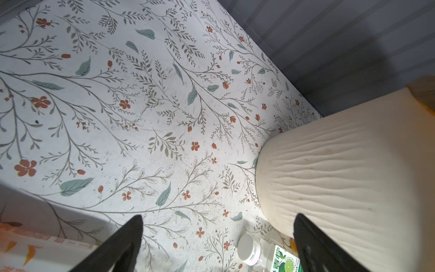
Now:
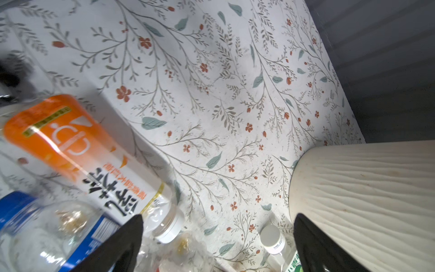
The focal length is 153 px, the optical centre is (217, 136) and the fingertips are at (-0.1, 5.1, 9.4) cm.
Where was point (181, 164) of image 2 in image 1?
[124, 216]
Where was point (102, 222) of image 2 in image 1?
out of view
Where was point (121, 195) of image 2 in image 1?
out of view
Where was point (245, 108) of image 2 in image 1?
[185, 129]
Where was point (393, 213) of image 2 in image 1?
[336, 191]
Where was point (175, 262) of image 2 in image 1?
out of view
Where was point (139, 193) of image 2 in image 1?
out of view
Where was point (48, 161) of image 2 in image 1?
out of view
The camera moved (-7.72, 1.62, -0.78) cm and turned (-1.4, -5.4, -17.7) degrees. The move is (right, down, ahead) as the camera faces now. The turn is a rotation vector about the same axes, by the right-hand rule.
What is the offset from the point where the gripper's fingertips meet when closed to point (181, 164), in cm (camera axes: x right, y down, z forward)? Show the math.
Same point in image 1: (124, 216)
Lens distortion: small
Without the rotation = (124, 216) rotated by (1.4, 5.4, 17.7) degrees = (126, 179)
Shift in x = 126 - 181 = -55 px
Pixels from centre = 126 - 217 = -91 px
Depth = (focal length × move right - pixels from centre × move ahead) / shift = (153 × (-7.72) - (-91) × (-0.78)) / (-55) = (-1181.16 - 70.98) / (-55) = -1252.14 / (-55) = 22.8 cm
Right of the camera ≈ -5.4 cm
Down from the camera ≈ 4.0 cm
From the fingertips = (right, down, depth) - fingertips = (-5.4, 4.0, 22.8) - (-0.1, 5.1, 9.4) = (-5.3, -1.1, 13.4) cm
Between the fingers? no
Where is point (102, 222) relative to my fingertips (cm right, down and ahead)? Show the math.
Same point in image 1: out of view, so can't triangulate
Depth ≈ 16.0 cm
Right of the camera ≈ -12.1 cm
Down from the camera ≈ 8.5 cm
From the fingertips = (right, down, depth) - fingertips = (-12.1, 8.5, 16.0) - (-0.1, 5.1, 9.4) = (-12.0, 3.4, 6.6) cm
Between the fingers? no
